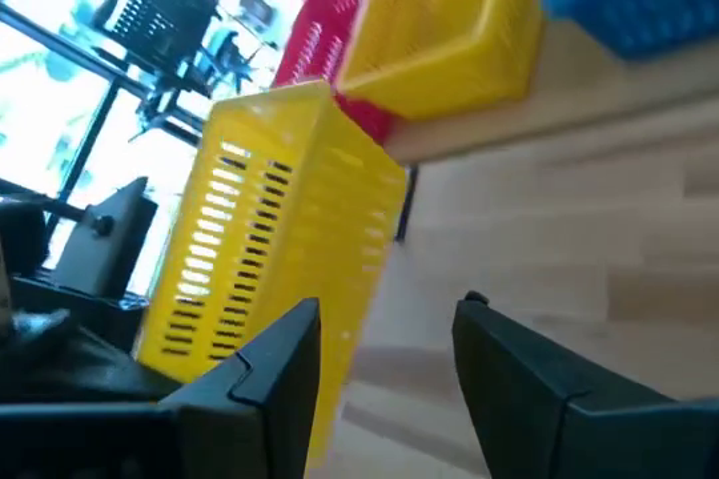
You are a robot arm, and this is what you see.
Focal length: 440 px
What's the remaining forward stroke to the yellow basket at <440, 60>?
143 millimeters.
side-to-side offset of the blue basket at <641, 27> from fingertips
Right by 117 millimeters.
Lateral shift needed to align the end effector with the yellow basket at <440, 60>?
Right by 35 millimeters.
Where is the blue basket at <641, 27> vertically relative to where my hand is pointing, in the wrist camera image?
Up by 78 millimeters.
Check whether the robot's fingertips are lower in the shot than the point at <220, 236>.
Yes.
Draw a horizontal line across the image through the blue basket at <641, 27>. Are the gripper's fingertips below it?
Yes.
